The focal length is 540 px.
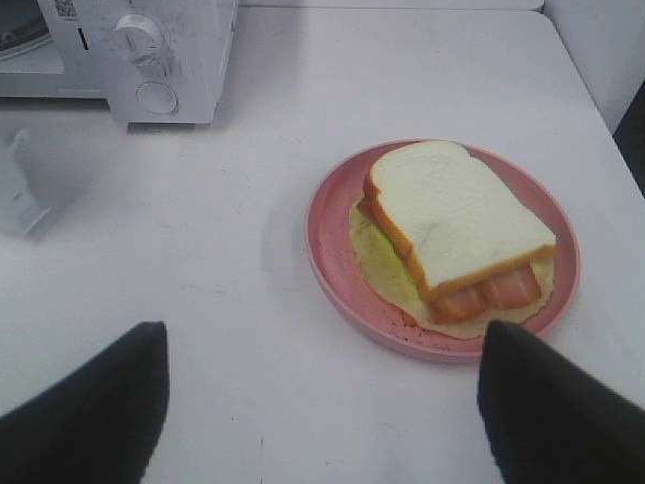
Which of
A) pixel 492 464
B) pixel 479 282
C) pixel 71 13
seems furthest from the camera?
pixel 71 13

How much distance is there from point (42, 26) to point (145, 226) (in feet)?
0.802

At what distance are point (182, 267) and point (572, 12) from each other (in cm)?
52.4

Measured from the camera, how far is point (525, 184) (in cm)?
44.8

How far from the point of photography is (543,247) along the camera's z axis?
1.272 feet

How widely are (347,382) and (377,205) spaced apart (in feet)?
0.431

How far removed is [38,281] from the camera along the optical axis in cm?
42.5

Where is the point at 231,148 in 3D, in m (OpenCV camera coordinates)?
(-0.087, -0.089, 0.516)

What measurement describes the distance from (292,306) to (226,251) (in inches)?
2.93

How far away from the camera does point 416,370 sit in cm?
38.3

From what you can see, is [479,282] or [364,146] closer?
[479,282]

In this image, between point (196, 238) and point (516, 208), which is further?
point (196, 238)

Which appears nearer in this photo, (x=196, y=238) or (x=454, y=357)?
(x=454, y=357)

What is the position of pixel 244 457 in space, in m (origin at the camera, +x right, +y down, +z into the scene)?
(-0.049, 0.134, 0.347)

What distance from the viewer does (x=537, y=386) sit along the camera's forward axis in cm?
9.6

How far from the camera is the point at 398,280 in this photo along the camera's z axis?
1.305ft

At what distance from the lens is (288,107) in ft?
1.822

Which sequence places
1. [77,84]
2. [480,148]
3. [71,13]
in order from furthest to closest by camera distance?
[480,148] > [77,84] > [71,13]

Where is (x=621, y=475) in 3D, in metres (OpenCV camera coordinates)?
(0.039, 0.030, 0.072)

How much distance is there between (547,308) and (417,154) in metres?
0.153

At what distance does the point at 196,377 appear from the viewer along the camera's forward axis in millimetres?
378

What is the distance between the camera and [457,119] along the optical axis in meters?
0.548

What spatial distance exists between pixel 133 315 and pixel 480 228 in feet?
0.859
